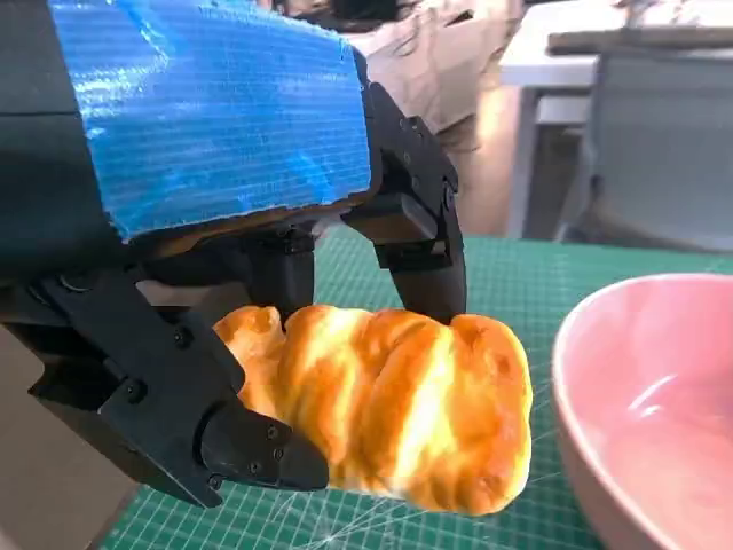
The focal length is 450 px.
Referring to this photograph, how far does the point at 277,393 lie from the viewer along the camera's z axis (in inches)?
4.71

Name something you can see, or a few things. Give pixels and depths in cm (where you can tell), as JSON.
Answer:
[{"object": "bowl", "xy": [647, 401], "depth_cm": 27.4}, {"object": "bread", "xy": [395, 406]}]

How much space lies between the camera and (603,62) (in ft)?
2.829

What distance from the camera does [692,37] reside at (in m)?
1.001

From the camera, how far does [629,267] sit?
1.425ft

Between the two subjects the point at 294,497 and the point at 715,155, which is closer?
the point at 294,497

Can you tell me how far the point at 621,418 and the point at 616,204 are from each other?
890 millimetres

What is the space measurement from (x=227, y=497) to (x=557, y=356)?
0.206 meters

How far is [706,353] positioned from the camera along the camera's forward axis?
0.873 feet

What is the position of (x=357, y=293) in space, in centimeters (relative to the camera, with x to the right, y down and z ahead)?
(-0.7, 1.5, 42.9)

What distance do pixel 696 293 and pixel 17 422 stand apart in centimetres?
161.2

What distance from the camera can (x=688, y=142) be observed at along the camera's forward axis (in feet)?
2.793

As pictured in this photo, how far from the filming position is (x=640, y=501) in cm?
24.1

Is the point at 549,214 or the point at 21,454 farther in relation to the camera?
the point at 549,214

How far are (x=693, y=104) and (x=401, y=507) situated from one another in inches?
36.28

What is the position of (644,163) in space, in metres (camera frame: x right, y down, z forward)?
(0.580, -0.237, 0.924)

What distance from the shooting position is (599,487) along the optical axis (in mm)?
164

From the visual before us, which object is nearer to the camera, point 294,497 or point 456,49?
point 294,497
